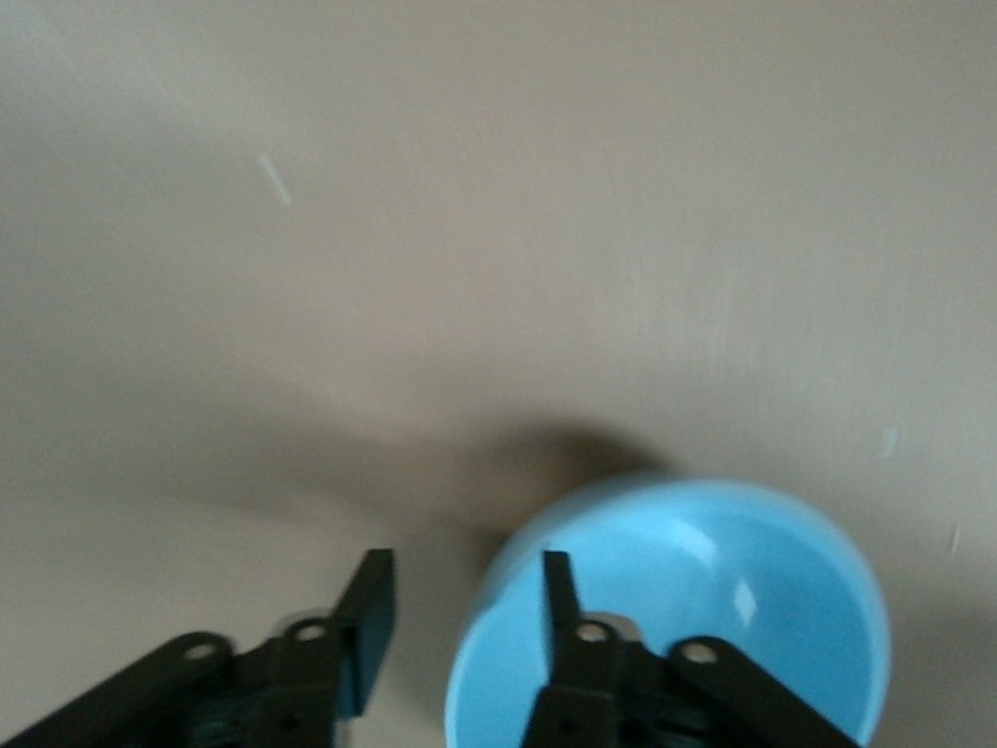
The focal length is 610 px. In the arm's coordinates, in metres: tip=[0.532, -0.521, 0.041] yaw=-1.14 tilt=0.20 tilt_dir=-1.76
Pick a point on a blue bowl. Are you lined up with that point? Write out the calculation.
Blue bowl: pixel (732, 561)
Going straight down, the gripper lands at: (451, 533)
Error right in the image ≈ 0.098 m
Error up in the image ≈ -0.013 m
Image right, in the arm's axes = (cos(yaw), sin(yaw)) = (cos(-1.14), sin(-1.14)) = (0.418, -0.909)
Image up, in the arm's axes = (-sin(yaw), cos(yaw)) = (0.909, 0.418)
Move = error right × image right + error up × image up = 0.098 × (0.418, -0.909) + (-0.013) × (0.909, 0.418) = (0.029, -0.095) m
Target = tip + move = (0.532, -0.521) + (0.029, -0.095) = (0.561, -0.616) m
Length of the move = √(0.029² + (-0.095)²) = 0.099 m
Lined up (within 0.02 m)? 0.099 ≥ 0.02, so no
